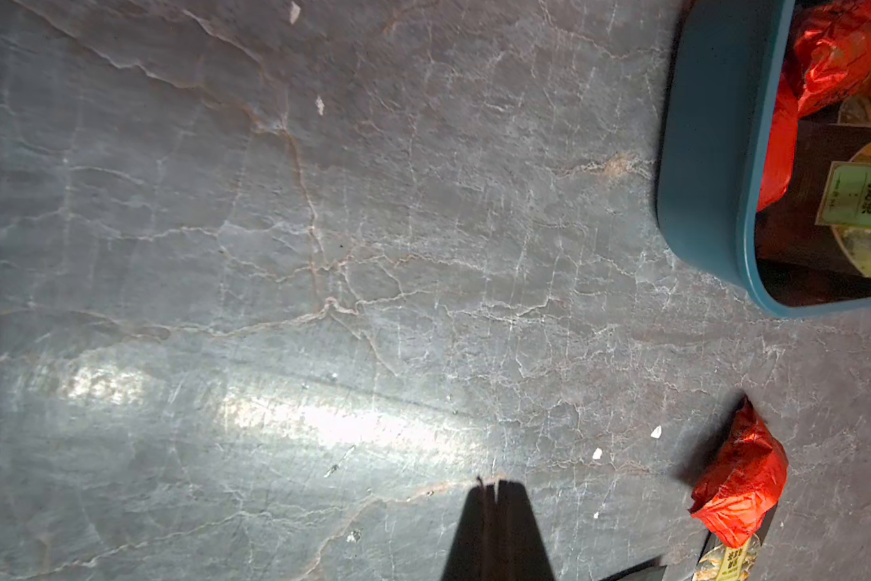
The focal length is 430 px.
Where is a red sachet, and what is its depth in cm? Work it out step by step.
Pixel: (738, 492)
Opposite edges: (714, 533), (770, 433)
Span in the image = sqrt((770 - 714)^2 + (533 - 433)^2) = 115 px
Physical span: about 7.5 cm
Depth = focal length * physical span / span in the image = 430 * 7.5 / 115 = 28.0 cm
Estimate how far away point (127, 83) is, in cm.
13.5
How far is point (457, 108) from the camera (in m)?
0.182
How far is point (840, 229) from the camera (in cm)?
21.6
